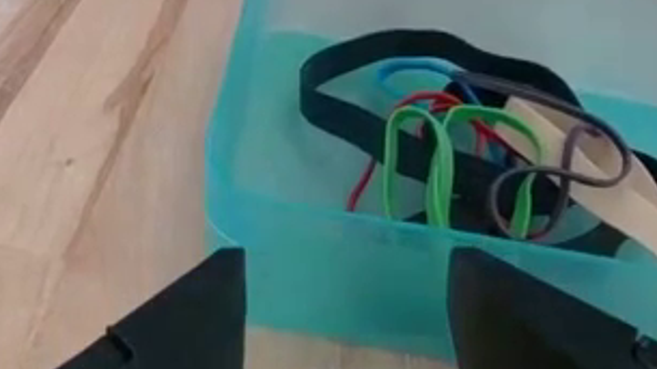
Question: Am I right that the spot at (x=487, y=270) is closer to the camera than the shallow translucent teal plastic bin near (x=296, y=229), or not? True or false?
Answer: True

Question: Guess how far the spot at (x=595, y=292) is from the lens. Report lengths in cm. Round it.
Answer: The spot at (x=595, y=292) is at a depth of 20 cm.

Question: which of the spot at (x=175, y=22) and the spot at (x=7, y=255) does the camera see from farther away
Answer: Of the spot at (x=175, y=22) and the spot at (x=7, y=255), the more remote from the camera is the spot at (x=175, y=22).

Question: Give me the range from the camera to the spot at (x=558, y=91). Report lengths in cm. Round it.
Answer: The spot at (x=558, y=91) is at a depth of 30 cm.

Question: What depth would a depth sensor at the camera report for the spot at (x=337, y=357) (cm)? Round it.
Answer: From where the picture was taken, the spot at (x=337, y=357) is about 23 cm away.

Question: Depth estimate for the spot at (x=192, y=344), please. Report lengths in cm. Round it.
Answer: The z-distance from the camera to the spot at (x=192, y=344) is 7 cm.

